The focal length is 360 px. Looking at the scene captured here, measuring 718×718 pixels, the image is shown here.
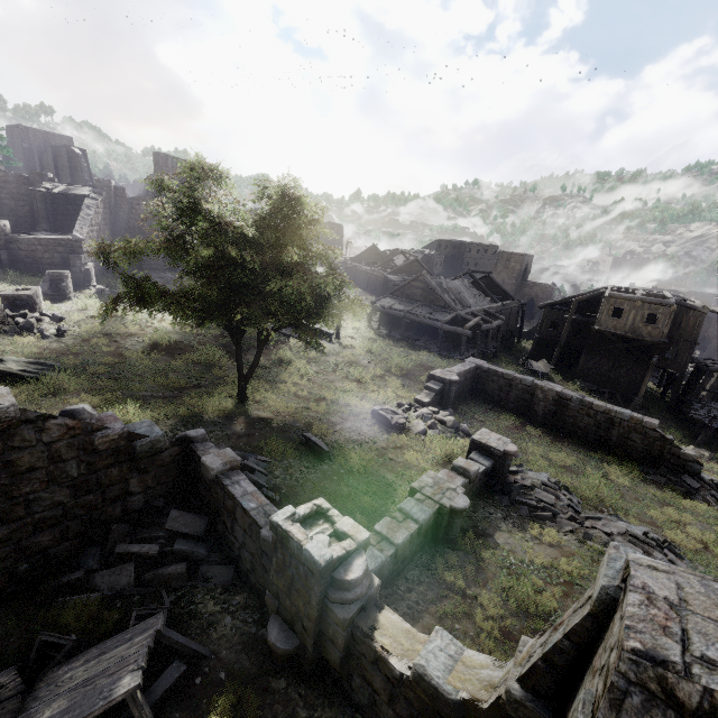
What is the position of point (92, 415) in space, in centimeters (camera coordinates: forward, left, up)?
(739, 549, -117)

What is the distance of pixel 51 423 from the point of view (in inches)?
266

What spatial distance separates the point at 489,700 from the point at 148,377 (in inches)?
671

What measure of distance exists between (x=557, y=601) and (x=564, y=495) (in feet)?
20.4

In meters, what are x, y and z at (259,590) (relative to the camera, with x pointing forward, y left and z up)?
(7.88, 2.18, -5.08)

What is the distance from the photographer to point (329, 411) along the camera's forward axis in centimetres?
1745

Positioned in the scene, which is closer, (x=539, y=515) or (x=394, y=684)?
(x=394, y=684)

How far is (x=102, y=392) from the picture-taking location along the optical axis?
14.5 m

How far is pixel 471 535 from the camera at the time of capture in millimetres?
11344

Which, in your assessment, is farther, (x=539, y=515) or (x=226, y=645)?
(x=539, y=515)

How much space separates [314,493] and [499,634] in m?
6.17

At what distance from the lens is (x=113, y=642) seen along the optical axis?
19.8ft

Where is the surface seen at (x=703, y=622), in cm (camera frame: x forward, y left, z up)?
(277, -266, -203)

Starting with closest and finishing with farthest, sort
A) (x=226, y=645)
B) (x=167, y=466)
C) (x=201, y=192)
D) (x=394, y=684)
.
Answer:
1. (x=394, y=684)
2. (x=226, y=645)
3. (x=167, y=466)
4. (x=201, y=192)

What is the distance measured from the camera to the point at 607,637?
316 cm

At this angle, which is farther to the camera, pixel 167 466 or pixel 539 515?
pixel 539 515

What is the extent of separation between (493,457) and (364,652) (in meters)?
9.73

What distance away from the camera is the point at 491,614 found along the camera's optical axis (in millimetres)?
8414

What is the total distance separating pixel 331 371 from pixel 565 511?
560 inches

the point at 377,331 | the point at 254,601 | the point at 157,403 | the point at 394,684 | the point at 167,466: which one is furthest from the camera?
the point at 377,331

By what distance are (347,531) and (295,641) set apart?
6.77 ft

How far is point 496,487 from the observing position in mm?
14273

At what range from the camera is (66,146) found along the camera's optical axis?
3897 centimetres
